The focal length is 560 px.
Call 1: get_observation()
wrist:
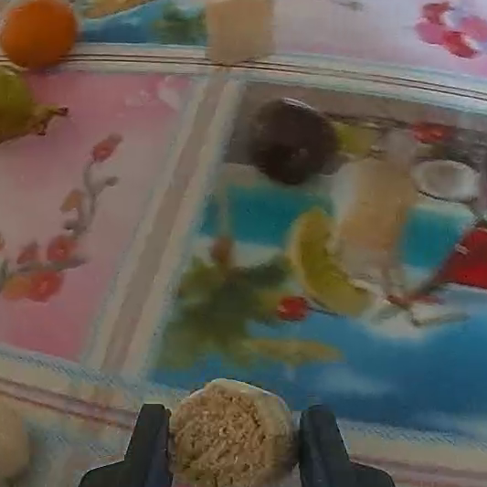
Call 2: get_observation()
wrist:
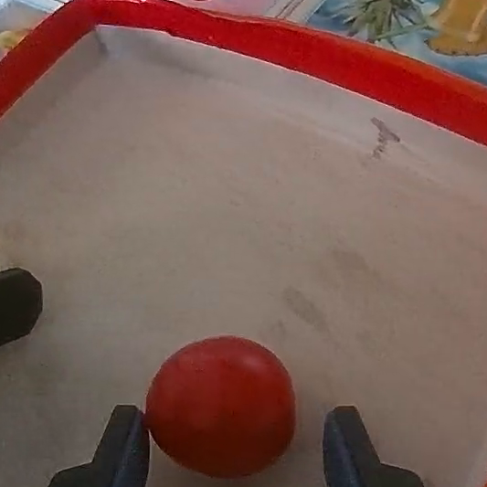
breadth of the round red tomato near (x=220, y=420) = 0.03 m
